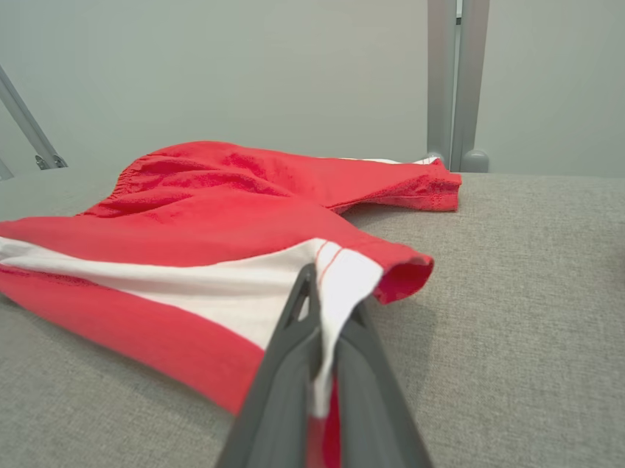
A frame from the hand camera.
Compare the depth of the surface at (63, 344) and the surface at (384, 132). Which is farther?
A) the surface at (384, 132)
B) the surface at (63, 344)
A
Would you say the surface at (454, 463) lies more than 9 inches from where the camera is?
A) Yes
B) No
B
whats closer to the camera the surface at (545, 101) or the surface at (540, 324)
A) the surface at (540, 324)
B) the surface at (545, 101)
A
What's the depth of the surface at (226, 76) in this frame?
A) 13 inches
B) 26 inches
B
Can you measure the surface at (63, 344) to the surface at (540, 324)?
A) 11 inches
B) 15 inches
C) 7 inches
A
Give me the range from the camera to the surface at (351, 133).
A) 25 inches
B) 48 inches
A
